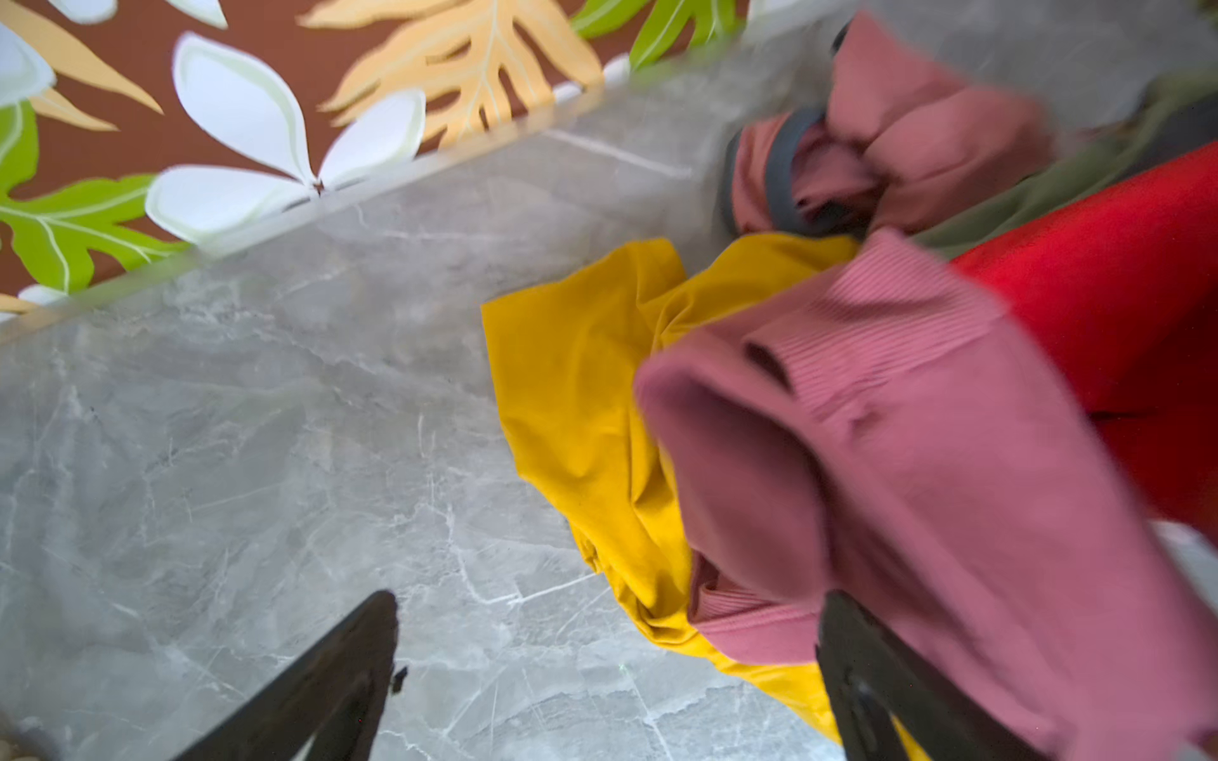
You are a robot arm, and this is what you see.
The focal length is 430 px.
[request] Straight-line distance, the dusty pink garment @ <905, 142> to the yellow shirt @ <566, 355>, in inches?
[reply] The 3D distance between the dusty pink garment @ <905, 142> and the yellow shirt @ <566, 355> comes to 8.5 inches.
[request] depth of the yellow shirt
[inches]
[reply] The yellow shirt lies at roughly 10.9 inches from the camera.
